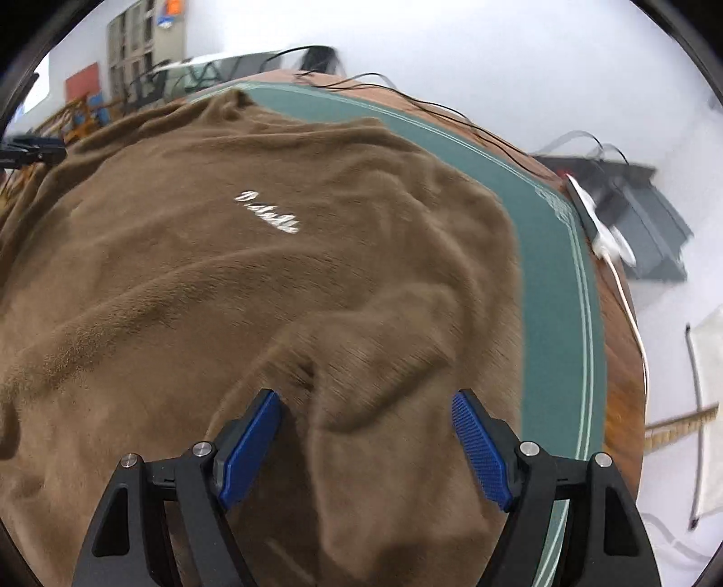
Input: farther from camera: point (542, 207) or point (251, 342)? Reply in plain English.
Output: Point (542, 207) is farther.
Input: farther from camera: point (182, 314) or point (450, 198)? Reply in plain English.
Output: Point (450, 198) is farther.
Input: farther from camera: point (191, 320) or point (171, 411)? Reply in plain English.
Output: Point (191, 320) is farther.
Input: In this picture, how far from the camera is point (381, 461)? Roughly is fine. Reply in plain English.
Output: Somewhere near 121 mm.
